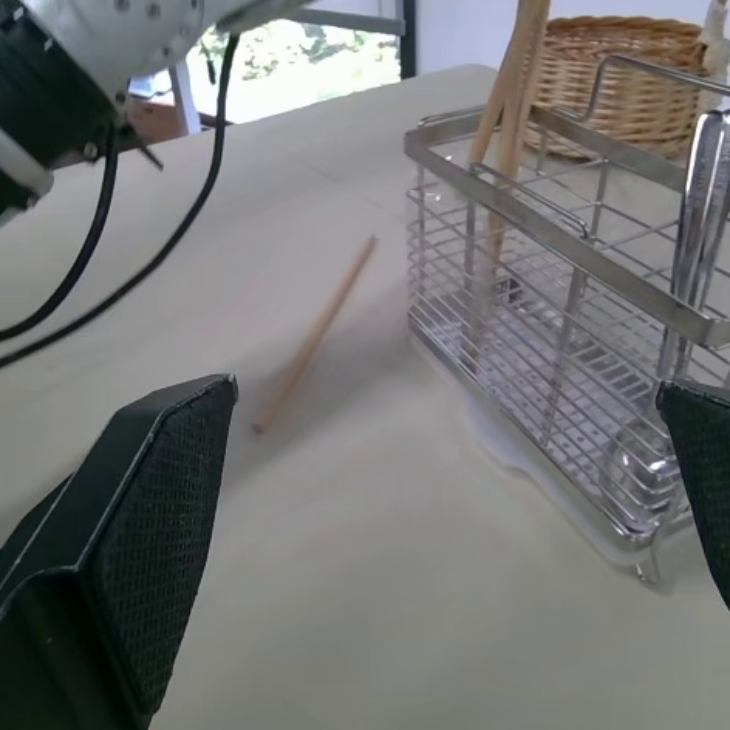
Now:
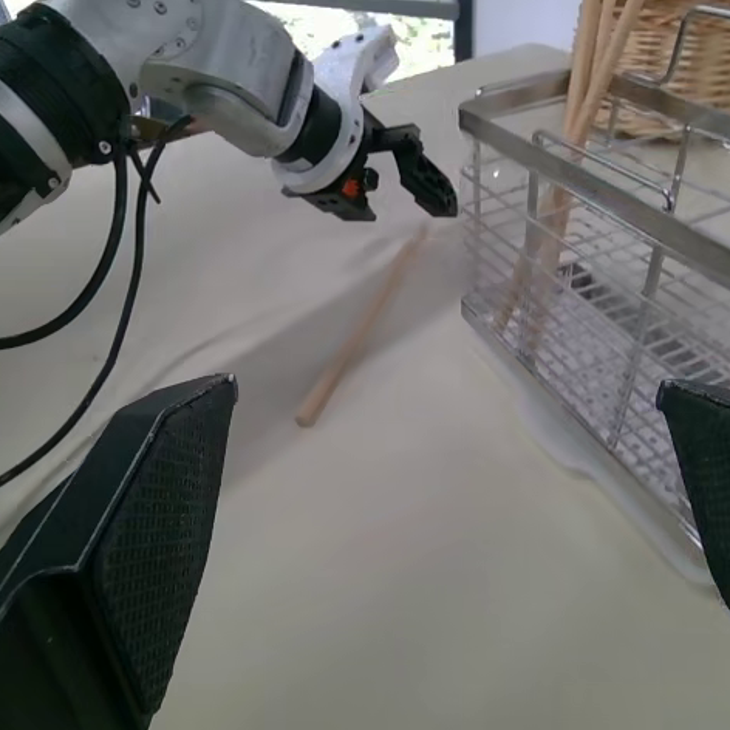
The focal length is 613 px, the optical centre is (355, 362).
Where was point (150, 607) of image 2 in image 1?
on the gripper
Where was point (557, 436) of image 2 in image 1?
[496, 437]
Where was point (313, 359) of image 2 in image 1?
[268, 368]
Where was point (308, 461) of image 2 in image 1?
[266, 465]
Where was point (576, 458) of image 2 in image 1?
[512, 457]
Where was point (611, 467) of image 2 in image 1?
[544, 465]
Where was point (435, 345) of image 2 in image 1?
[384, 354]
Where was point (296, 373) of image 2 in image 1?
[252, 381]
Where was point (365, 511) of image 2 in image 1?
[321, 510]
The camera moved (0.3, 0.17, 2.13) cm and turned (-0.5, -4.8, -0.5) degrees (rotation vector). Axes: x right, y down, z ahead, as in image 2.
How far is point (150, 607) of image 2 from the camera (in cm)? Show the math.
Match in image 1: it moves with the camera, so can't triangulate
Depth ≈ 6.7 cm
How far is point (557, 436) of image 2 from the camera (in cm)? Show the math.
Match in image 1: (496, 437)
Lens distortion: small
With the camera's turn undone = (496, 437) rotated by (0.5, 4.8, 0.5) degrees = (550, 435)
Shift in x = 550 − 557 = -7 px, too small to triangulate
Depth ≈ 30.6 cm
